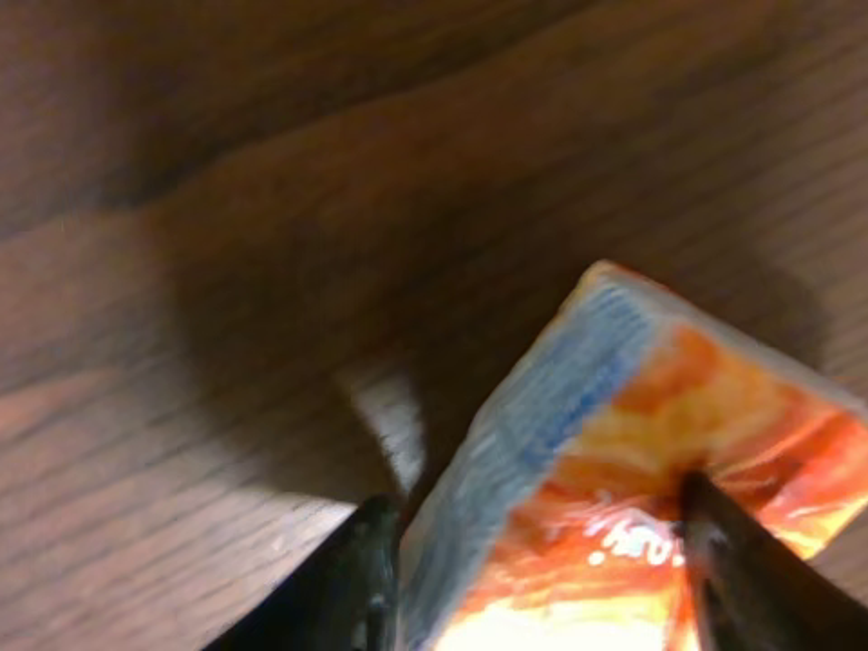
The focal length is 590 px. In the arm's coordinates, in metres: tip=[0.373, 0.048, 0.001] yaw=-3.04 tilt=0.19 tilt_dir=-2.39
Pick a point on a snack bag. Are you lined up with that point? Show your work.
Snack bag: at (646, 396)
Where the gripper would land: (517, 538)
Gap right in the picture ~ 0.016 m
Gap up in the picture ~ 0.029 m
Picture right, in the arm's axes = (cos(yaw), sin(yaw)) = (cos(-3.04), sin(-3.04)) = (-0.995, -0.101)
Picture up, in the arm's axes = (-sin(yaw), cos(yaw)) = (0.101, -0.995)
Move = gap right * picture right + gap up * picture up = 0.016 * (-0.995, -0.101) + 0.029 * (0.101, -0.995) = (-0.013, -0.030) m
New position = tip + move = (0.373, 0.048) + (-0.013, -0.030) = (0.360, 0.018) m
Length of the move = sqrt((-0.013)**2 + (-0.030)**2) = 0.033 m
Lined up (within 0.02 m)? 0.033 >= 0.02, so no
